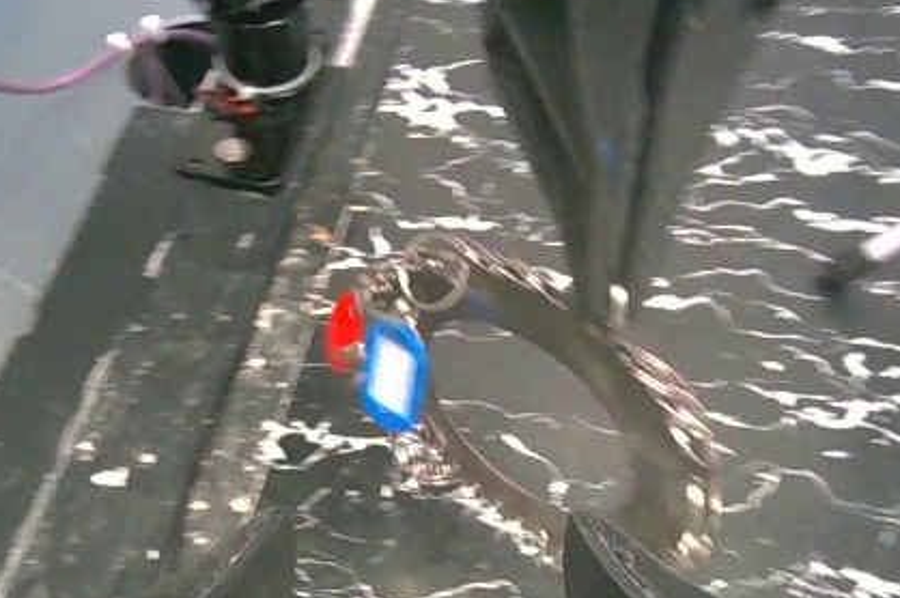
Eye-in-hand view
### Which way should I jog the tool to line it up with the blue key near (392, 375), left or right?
Left.

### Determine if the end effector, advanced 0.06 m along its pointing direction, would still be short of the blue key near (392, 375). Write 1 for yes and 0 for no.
1

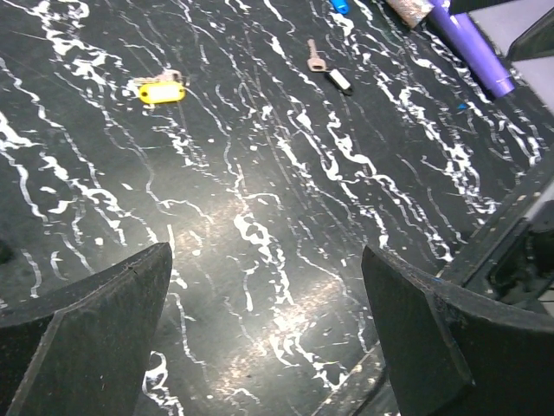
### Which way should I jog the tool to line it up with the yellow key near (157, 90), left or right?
Left.

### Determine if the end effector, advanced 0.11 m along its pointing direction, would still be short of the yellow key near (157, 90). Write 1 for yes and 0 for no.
1

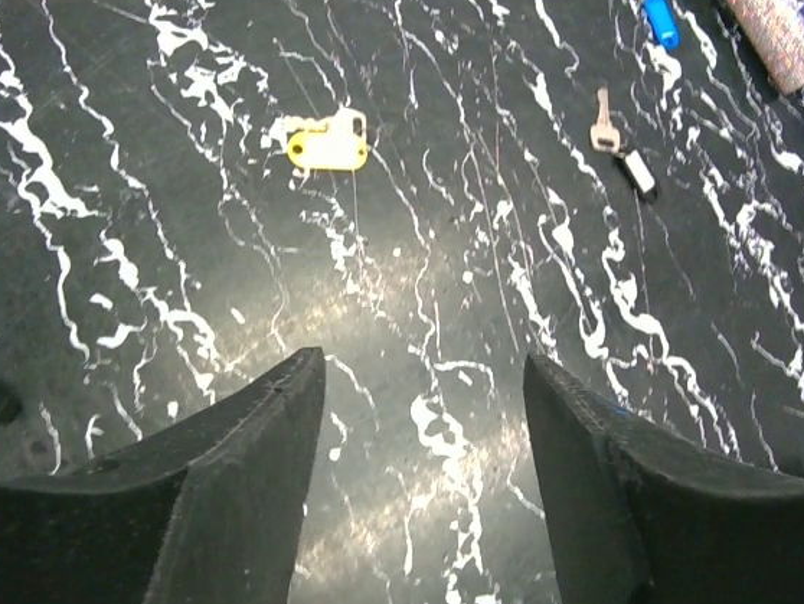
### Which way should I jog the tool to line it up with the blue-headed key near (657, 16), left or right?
Right.

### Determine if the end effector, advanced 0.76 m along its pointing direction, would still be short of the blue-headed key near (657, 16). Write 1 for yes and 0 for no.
0

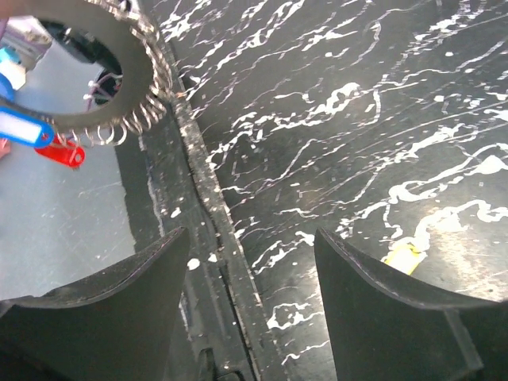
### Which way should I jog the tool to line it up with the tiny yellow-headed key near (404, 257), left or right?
Right.

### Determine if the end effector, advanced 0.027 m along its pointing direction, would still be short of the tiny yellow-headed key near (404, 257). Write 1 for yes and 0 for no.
1

